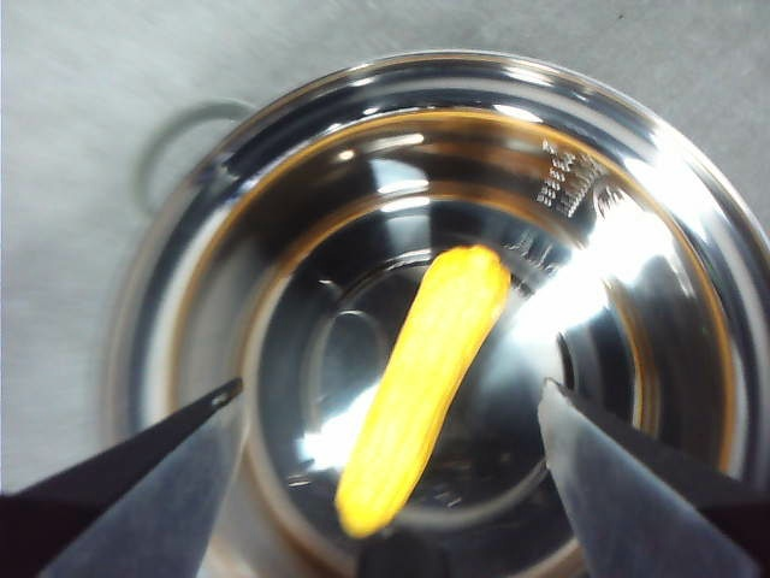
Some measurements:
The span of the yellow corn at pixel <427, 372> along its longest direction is 5 inches.
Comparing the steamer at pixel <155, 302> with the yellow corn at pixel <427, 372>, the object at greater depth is the yellow corn.
